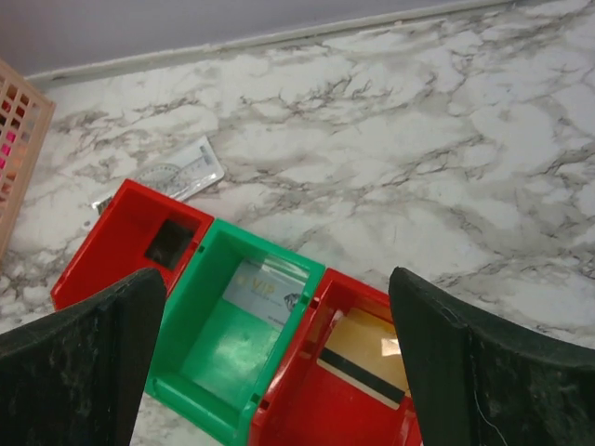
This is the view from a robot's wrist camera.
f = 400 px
<question>Based on this photo, what's the distance between the spot at pixel (482,314) and the green bin at (231,367)? Give it in cm.</question>
<answer>My estimate is 35.5 centimetres.</answer>
<question>the spot at pixel (73,308) or the silver card at (269,283) nearer to camera</question>
<answer>The spot at pixel (73,308) is the nearer one.</answer>
<question>Need the farther of the spot at pixel (33,122) and the spot at pixel (461,180) from the camera.</question>
<answer>The spot at pixel (33,122) lies farther out.</answer>
<question>Please tell me the depth of the green bin at (231,367) as seen from the camera. Give it in cm.</question>
<answer>It's roughly 41.0 centimetres from the lens.</answer>
<question>The spot at pixel (482,314) or the spot at pixel (226,316): which one is nearer the camera?</question>
<answer>It's the spot at pixel (482,314).</answer>
<question>At what distance from the camera does the spot at pixel (57,115) appear? Give it in cm.</question>
<answer>That's 60.1 centimetres.</answer>
<question>how about the spot at pixel (67,182), is it farther than 30 centimetres from the camera
(yes/no)</question>
<answer>Yes.</answer>
<question>Not the pixel distance, the real one: how far is the spot at pixel (461,180) from the silver card at (269,283)? Give it in cm.</question>
<answer>The distance is about 23.8 centimetres.</answer>
